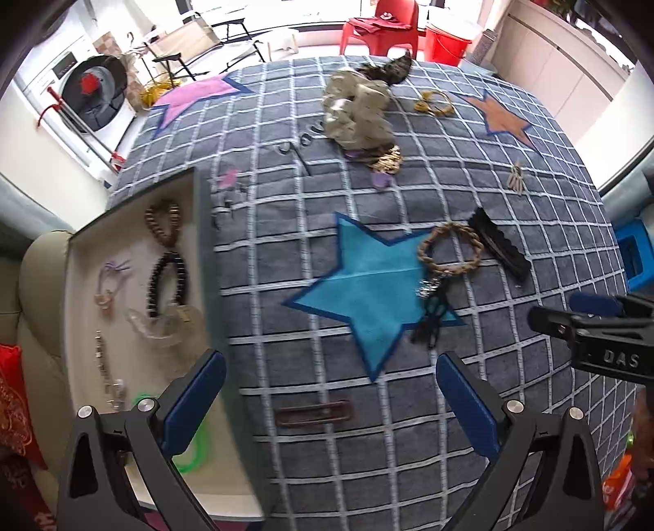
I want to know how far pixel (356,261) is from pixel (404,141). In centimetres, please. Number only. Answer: 15.0
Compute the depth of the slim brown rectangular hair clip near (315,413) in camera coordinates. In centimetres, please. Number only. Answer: 16.5
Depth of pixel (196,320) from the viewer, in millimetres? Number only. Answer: 167
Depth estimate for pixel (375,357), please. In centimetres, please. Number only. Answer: 17.5
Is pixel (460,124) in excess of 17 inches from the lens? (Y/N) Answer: N
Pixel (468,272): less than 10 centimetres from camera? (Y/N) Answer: N
